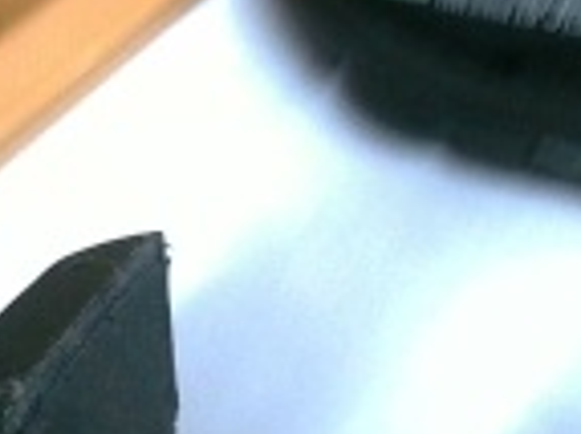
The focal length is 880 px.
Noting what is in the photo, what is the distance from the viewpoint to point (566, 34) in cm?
15.3

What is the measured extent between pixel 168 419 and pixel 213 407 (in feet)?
0.22

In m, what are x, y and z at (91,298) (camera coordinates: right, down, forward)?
(-0.018, 0.008, 0.086)

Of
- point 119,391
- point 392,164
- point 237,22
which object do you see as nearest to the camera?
point 119,391

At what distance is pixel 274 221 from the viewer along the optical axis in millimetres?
186

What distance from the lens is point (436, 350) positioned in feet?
0.55

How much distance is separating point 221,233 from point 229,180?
0.01m

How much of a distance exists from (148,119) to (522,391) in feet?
0.33

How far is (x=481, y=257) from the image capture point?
178 mm

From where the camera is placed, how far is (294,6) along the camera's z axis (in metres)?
0.21

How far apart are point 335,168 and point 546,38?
0.06 metres

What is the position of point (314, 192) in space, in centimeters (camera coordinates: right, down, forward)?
(0.6, -0.5, 18.8)

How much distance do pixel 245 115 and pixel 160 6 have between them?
0.03 meters

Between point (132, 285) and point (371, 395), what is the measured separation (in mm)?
86

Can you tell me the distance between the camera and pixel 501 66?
16.9 centimetres

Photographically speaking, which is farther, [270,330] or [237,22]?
[237,22]

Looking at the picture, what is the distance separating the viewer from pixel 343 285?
177mm

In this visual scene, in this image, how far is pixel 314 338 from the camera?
0.565ft

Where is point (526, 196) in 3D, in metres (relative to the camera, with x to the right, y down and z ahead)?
(0.051, -0.004, 0.184)

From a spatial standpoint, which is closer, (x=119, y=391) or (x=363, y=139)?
(x=119, y=391)

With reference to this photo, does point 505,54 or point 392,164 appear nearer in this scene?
point 505,54

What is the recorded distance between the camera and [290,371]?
0.17 meters

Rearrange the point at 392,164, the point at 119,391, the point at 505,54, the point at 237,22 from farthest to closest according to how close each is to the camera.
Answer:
the point at 237,22
the point at 392,164
the point at 505,54
the point at 119,391
